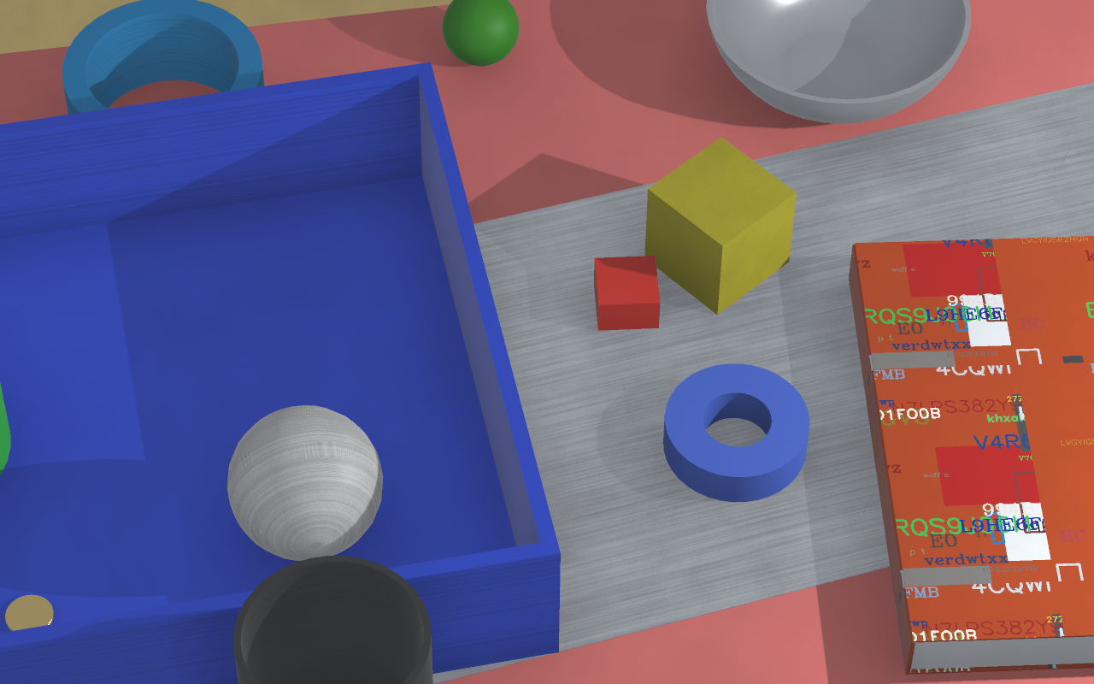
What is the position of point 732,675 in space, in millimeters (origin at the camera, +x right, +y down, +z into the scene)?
(82, 147, 1372)

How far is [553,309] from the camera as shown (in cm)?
150.6

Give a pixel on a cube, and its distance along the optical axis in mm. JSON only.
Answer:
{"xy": [720, 225], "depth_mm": 1475}

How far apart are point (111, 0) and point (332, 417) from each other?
158.7 cm

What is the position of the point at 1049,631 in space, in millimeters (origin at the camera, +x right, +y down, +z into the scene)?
(219, 126, 1357)

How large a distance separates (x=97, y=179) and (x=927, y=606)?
457 mm

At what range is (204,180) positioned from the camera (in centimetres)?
152.8

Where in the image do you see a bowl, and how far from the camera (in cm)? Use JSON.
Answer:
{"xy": [840, 52], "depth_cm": 161.5}

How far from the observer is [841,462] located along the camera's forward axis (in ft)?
4.75

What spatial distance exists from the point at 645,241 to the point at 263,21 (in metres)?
1.42

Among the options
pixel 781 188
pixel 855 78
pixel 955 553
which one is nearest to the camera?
pixel 955 553

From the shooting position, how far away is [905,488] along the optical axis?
1.41 metres

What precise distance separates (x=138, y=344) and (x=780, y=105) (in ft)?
1.12

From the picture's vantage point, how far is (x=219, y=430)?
4.770ft

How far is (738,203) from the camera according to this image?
148.4 cm

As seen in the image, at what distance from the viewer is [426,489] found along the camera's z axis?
143.3cm

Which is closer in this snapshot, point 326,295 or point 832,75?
point 326,295

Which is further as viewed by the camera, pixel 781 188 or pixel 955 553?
pixel 781 188

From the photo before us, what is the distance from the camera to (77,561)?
4.610 feet
